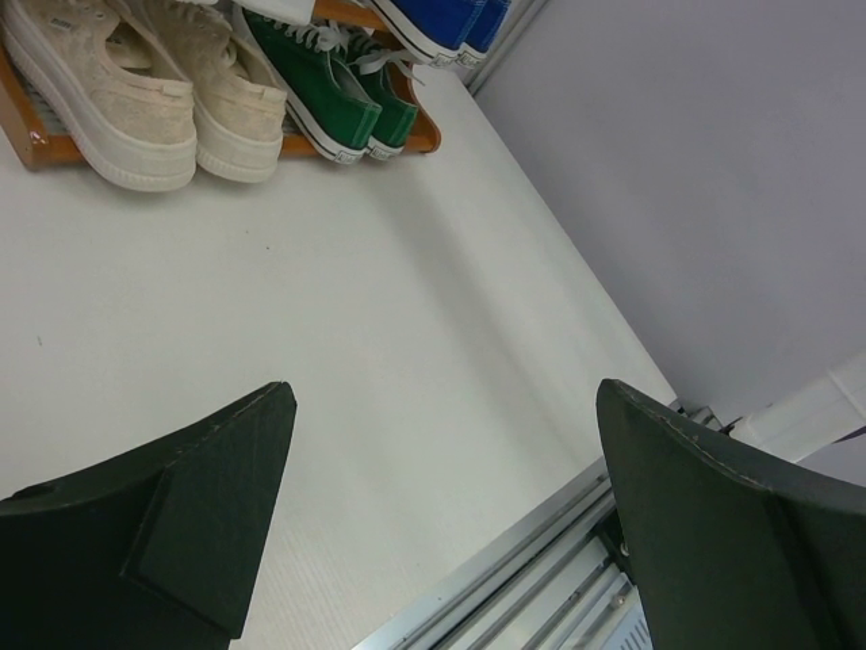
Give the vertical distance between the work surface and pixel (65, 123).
About 3.1 centimetres
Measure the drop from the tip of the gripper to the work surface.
About 27.3 centimetres
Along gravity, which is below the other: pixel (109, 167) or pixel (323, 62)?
Pixel (109, 167)
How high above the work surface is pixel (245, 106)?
About 9.3 centimetres
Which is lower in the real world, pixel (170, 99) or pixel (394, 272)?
Pixel (394, 272)
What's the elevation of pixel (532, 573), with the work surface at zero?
About 0.0 centimetres
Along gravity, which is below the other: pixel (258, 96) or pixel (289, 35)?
Pixel (289, 35)
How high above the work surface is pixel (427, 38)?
About 17.7 centimetres
